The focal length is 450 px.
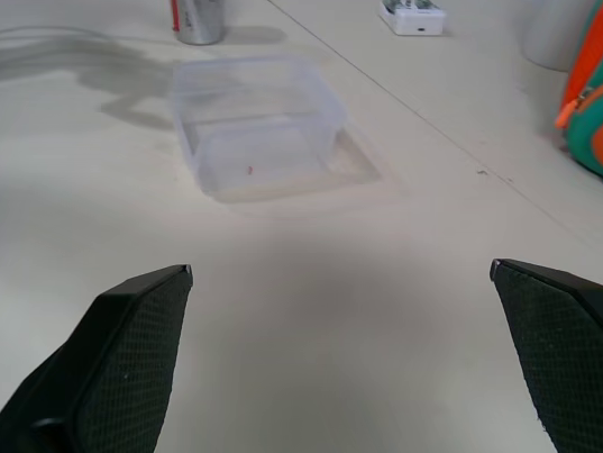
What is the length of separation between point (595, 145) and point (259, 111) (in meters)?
0.27

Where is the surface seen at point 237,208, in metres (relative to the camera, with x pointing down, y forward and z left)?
(-0.012, 0.291, 0.042)

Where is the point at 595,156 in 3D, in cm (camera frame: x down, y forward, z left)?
(-5.5, 34.5, -23.3)

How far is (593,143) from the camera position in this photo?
0.34 meters

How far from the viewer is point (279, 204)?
0.30 metres

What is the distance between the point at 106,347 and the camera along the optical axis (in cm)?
6.4

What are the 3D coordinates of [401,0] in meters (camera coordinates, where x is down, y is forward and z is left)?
(-0.286, 0.562, -0.127)

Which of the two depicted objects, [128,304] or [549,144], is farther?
[549,144]

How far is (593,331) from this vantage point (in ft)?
0.22

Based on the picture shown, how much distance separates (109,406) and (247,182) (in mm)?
253

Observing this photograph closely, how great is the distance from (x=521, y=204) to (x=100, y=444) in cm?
32.3

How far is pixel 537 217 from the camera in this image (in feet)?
1.01

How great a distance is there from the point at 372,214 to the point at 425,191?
5.1 cm

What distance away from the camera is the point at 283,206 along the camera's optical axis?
29.7 centimetres

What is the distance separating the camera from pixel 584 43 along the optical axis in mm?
349

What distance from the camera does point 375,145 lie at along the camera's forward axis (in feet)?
1.17

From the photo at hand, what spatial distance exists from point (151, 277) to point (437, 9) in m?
0.56

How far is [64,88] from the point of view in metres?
0.38

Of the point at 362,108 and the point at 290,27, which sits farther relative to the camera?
the point at 290,27

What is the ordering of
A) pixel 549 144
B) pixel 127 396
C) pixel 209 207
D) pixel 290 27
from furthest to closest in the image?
pixel 290 27
pixel 549 144
pixel 209 207
pixel 127 396

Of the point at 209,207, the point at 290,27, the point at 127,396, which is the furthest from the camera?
the point at 290,27

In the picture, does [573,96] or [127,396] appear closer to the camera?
[127,396]

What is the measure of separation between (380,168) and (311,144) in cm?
5.6
